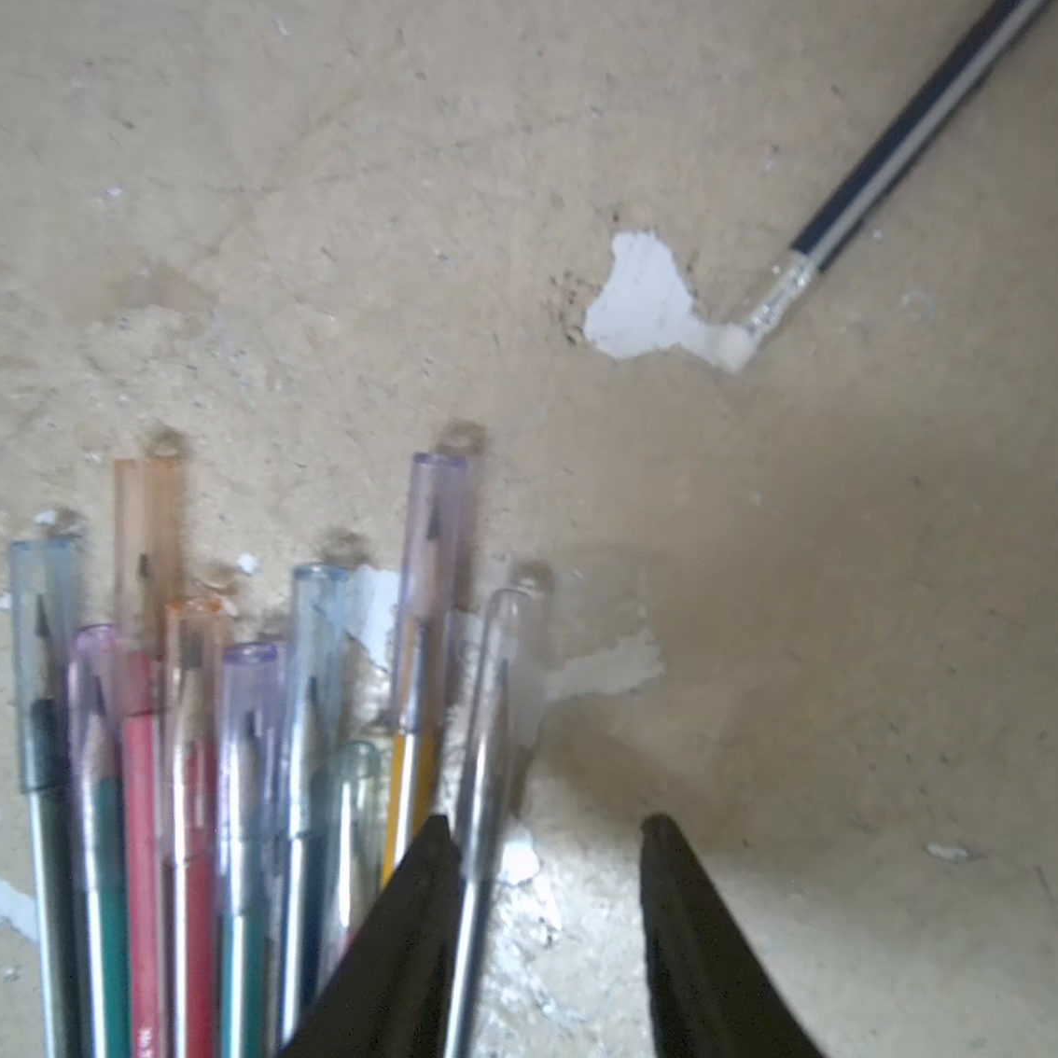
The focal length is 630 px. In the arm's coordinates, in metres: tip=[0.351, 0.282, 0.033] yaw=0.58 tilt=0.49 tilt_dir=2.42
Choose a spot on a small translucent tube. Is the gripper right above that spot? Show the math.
Small translucent tube: pixel (438, 472)
Where the gripper would land: (564, 789)
Offset right in the image ≈ -0.021 m
Offset up in the image ≈ 0.054 m
Image right, in the arm's axes = (cos(yaw), sin(yaw)) = (cos(0.58), sin(0.58)) = (0.836, 0.548)
Image up, in the arm's axes = (-sin(yaw), cos(yaw)) = (-0.548, 0.836)
Move = offset right · image right + offset up · image up = -0.021 · (0.836, 0.548) + 0.054 · (-0.548, 0.836) = (-0.047, 0.034) m
Goal = tip + move = (0.351, 0.282) + (-0.047, 0.034) = (0.304, 0.316) m
Length of the move = √((-0.047)² + 0.034²) = 0.058 m
Lined up (within 0.02 m)? 0.058 ≥ 0.02, so no
